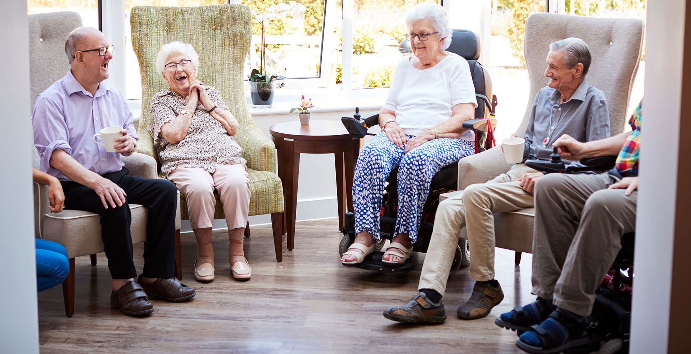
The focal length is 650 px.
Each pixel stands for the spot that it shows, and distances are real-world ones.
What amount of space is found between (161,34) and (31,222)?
2029 mm

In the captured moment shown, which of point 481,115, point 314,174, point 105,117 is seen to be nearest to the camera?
point 105,117

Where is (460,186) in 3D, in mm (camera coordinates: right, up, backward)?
(484, -42, -2727)

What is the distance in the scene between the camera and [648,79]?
1.45m

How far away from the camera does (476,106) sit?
3078 mm

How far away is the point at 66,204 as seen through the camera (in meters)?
2.54

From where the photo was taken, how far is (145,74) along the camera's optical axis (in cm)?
330

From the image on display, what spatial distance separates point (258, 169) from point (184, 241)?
2.36 ft

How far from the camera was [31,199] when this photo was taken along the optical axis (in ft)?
4.99

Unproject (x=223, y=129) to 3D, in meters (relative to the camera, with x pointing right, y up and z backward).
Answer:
(-0.59, 0.23, -3.16)

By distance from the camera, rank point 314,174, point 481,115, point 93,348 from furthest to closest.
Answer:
point 314,174 → point 481,115 → point 93,348

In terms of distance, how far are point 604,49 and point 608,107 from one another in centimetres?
32

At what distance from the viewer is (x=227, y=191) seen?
290 cm

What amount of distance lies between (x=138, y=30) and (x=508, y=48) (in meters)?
2.57

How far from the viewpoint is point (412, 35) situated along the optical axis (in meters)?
3.12

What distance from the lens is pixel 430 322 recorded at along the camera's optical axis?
8.02 ft

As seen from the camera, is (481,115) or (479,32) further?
(479,32)

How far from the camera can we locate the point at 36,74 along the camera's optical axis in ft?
9.53

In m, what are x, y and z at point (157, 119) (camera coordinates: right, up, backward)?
(-0.88, 0.27, -3.04)

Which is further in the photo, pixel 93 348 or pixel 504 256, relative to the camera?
pixel 504 256

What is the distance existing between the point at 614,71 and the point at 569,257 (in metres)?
1.07

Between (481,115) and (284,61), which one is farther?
(284,61)

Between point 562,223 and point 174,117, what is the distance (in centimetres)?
181
